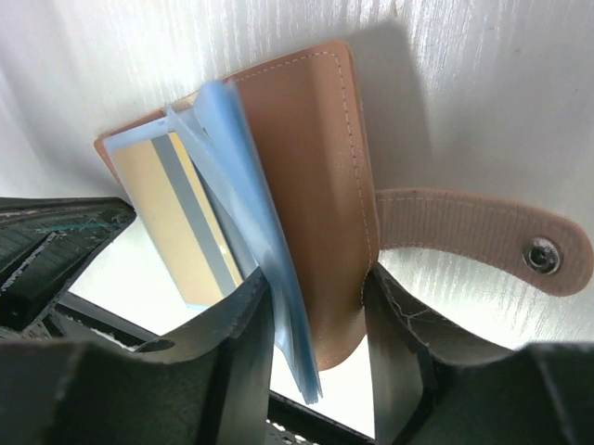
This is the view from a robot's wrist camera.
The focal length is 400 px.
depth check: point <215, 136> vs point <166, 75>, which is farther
Point <166, 75>
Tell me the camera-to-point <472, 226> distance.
~11.8 centimeters
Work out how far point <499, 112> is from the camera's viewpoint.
~10.5 centimeters
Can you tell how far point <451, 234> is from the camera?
~12.3 centimeters
